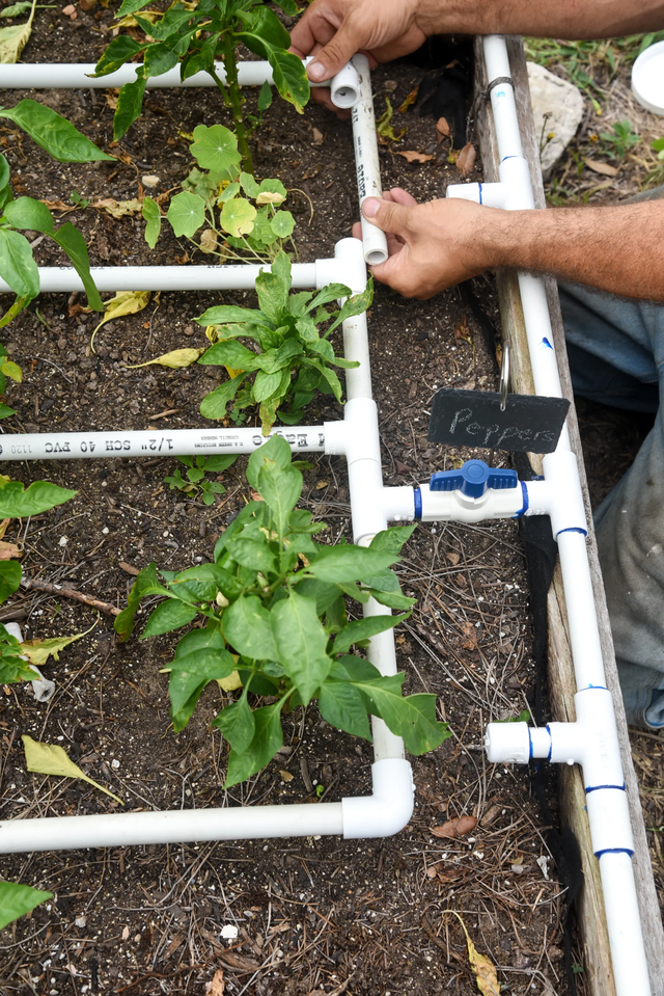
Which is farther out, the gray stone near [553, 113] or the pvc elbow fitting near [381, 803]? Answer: It's the gray stone.
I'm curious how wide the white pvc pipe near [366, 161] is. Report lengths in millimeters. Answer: Roughly 20 millimeters.
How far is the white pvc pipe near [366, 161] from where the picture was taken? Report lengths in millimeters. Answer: I'd estimate 893 millimeters.
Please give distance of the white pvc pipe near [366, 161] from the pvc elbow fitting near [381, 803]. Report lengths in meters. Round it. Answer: The distance is about 0.53 meters.
